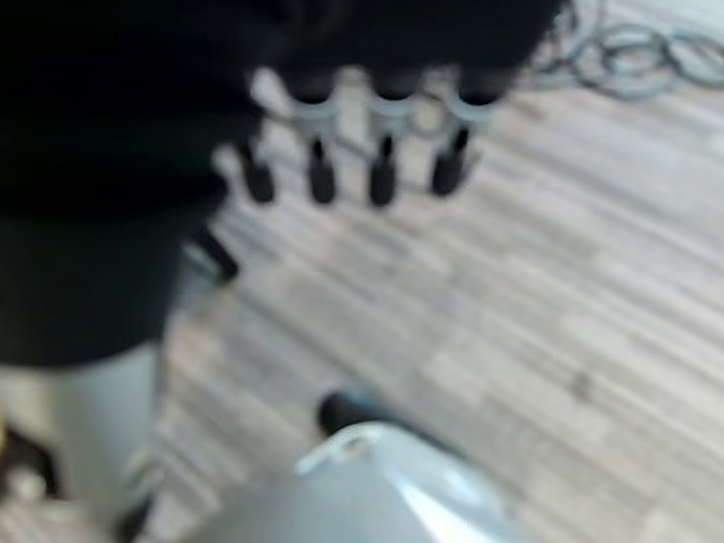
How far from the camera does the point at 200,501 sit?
0.502 m

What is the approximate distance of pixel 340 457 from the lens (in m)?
0.214

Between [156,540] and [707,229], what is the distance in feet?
2.749

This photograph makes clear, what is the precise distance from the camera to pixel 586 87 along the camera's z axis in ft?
2.494

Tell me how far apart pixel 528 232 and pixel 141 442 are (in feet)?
1.877

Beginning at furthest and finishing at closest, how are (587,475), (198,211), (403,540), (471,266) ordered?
(471,266), (587,475), (403,540), (198,211)

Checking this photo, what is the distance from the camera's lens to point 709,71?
764mm

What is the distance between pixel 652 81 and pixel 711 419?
570 mm

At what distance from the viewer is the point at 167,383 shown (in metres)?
0.567

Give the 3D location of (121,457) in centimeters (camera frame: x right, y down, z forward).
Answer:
(-12.7, 9.8, 22.7)

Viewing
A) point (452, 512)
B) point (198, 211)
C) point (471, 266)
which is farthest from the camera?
point (471, 266)

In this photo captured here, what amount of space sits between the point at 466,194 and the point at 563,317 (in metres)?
0.233

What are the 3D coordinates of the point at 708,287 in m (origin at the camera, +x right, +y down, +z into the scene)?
(0.477, 0.023, 0.595)

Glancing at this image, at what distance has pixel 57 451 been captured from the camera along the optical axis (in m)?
0.203

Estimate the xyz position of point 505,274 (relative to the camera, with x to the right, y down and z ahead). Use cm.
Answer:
(20.5, 0.4, 61.5)

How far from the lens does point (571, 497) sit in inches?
19.32

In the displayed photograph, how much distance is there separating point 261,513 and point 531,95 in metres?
0.787

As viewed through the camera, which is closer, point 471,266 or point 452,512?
point 452,512

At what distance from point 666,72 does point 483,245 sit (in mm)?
495

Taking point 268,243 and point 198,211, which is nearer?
point 198,211

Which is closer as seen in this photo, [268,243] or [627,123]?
[268,243]

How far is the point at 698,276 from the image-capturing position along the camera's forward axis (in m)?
0.603

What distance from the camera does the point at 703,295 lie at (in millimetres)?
590
